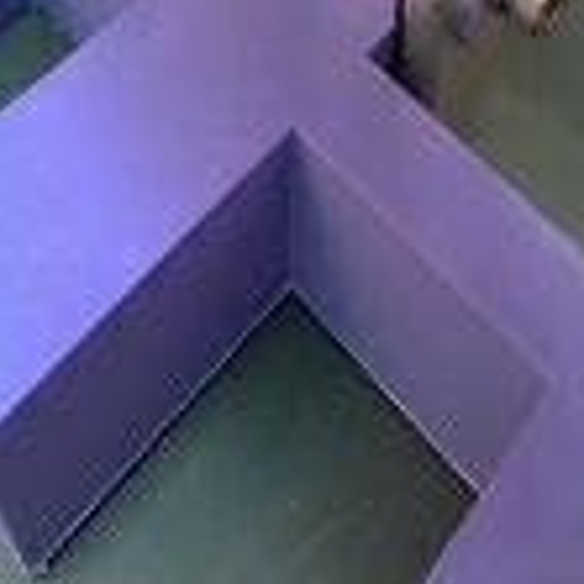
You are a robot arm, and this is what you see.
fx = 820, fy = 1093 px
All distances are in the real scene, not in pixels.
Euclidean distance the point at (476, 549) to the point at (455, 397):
2.8 centimetres
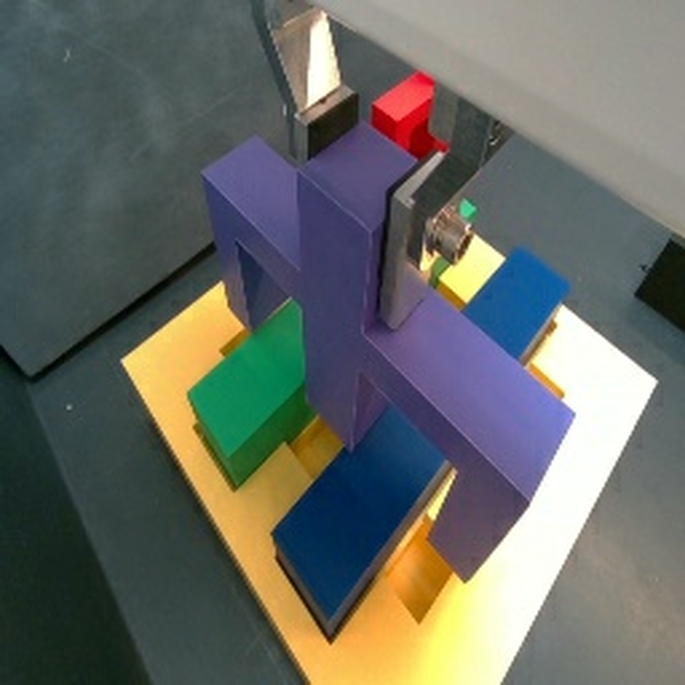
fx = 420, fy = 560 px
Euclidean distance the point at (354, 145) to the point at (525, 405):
8.2 centimetres
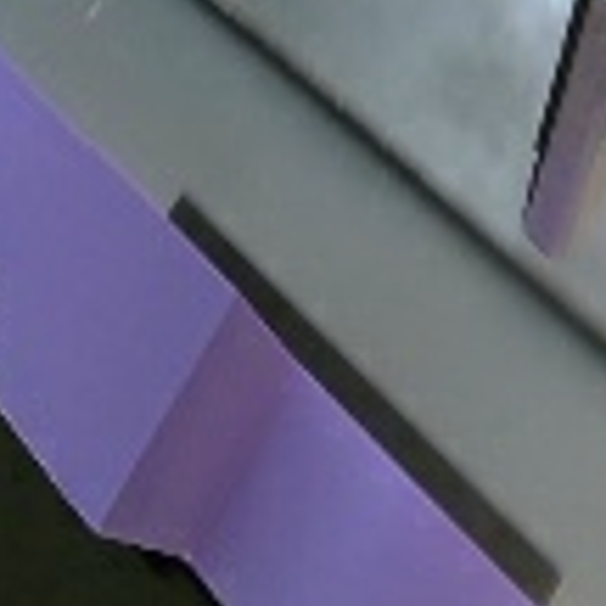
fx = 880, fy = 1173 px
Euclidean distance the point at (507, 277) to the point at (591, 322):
3.5 centimetres
